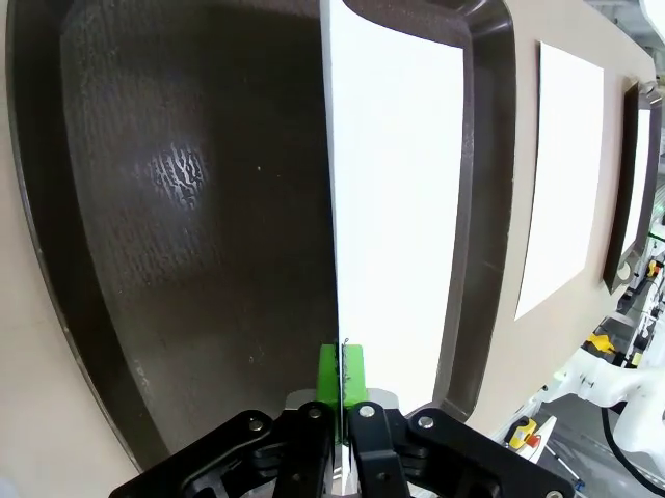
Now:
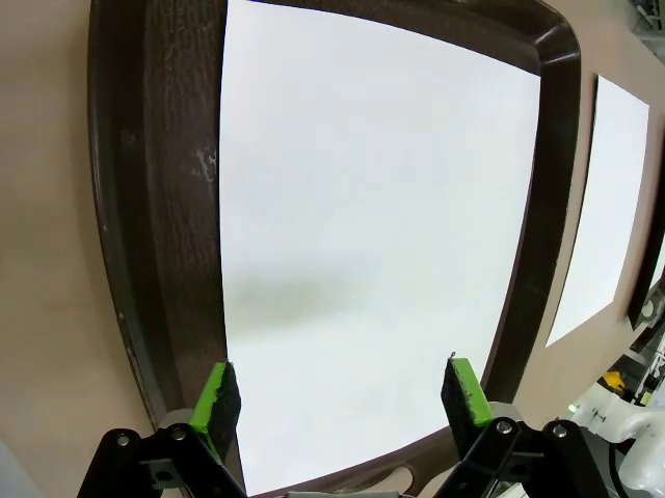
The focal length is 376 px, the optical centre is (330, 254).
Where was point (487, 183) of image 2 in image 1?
[422, 163]
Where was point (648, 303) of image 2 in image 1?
[624, 266]
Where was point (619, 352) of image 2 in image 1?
[603, 316]
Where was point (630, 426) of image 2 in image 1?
[619, 390]
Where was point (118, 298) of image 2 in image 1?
[62, 313]
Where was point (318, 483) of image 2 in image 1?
hidden
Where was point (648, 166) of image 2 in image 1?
[608, 130]
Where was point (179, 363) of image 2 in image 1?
[131, 369]
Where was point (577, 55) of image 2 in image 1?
[509, 24]
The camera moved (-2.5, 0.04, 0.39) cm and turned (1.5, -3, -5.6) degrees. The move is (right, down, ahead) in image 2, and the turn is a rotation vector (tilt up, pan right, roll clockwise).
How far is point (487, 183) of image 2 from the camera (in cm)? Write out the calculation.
Match in image 1: (422, 163)
Lens distortion: too large to triangulate
Depth ≈ 22.3 cm
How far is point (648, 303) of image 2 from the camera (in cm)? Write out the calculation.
Match in image 1: (624, 266)
Lens distortion: too large to triangulate
Depth ≈ 58.7 cm
